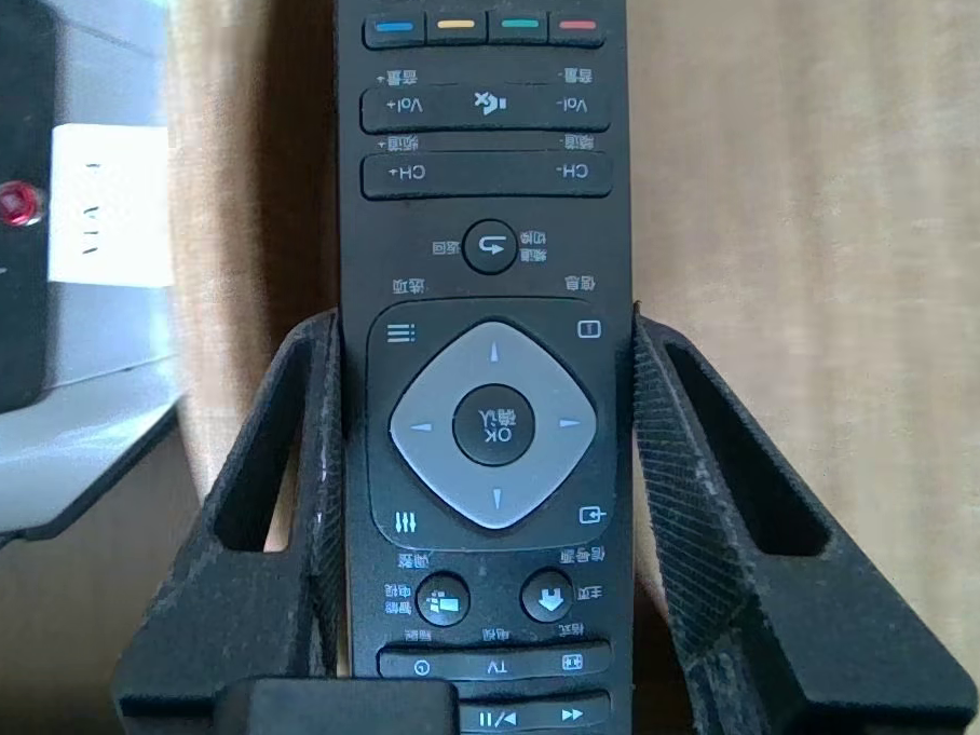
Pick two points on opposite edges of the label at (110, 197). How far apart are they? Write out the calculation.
Actual size ≈ 10.6 cm
Edge pixels: (110, 125), (110, 285)
Size in the image = 285 − 125 = 160 px
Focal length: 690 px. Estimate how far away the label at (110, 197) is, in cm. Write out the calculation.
Depth = focal length × actual size / size in the image = 690 × 10.6 / 160 = 45.7 cm
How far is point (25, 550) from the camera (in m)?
0.714
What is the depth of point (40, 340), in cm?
46.7
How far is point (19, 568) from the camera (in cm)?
71.5
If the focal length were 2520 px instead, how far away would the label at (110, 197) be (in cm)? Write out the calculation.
Depth = focal length × actual size / size in the image = 2520 × 10.6 / 160 = 166.9 cm
